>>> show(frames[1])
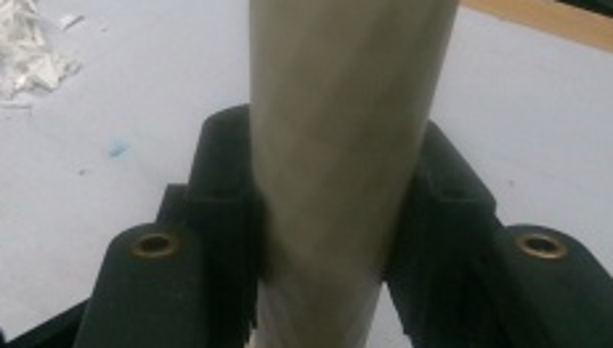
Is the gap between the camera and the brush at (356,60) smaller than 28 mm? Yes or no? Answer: no
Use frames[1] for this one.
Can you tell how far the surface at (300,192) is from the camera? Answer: The surface at (300,192) is at a depth of 80 mm.
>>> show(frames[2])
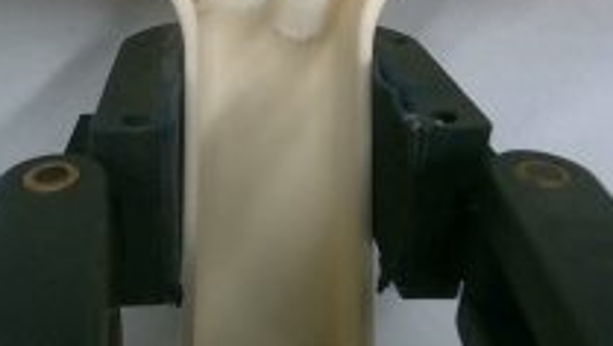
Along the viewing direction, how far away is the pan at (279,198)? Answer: Along the camera's viewing axis, the pan at (279,198) is 95 mm out.
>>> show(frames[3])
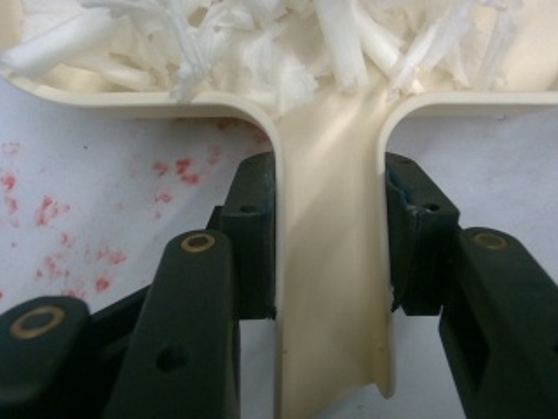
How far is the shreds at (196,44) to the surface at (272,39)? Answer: A string stretched from the shreds at (196,44) to the surface at (272,39) would measure 17 mm.
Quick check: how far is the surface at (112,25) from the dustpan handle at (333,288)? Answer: The segment joining the surface at (112,25) and the dustpan handle at (333,288) has a length of 76 mm.
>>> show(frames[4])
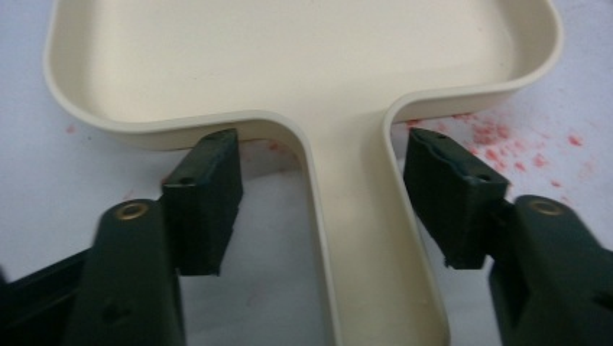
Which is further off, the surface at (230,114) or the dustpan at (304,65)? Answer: Comparing the surface at (230,114) with the dustpan at (304,65), the object at greater depth is the dustpan at (304,65).
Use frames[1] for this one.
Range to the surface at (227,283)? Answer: The range from the camera to the surface at (227,283) is 82 mm.
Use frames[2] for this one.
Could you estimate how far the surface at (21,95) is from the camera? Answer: The surface at (21,95) is at a depth of 100 mm.
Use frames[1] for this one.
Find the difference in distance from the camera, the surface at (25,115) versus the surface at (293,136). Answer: The surface at (25,115) is more remote from the camera than the surface at (293,136) by 240 mm.
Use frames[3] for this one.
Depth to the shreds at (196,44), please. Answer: From where the picture was taken, the shreds at (196,44) is about 84 mm away.
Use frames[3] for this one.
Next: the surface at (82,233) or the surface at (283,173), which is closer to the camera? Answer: In the depth comparison of the surface at (82,233) and the surface at (283,173), the closer one is the surface at (283,173).
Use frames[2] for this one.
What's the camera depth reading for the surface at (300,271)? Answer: The camera is separated from the surface at (300,271) by 95 mm.
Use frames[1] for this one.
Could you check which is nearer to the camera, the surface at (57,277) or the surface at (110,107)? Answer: Looking at the surface at (57,277) and the surface at (110,107), what sits nearer the lens is the surface at (57,277).
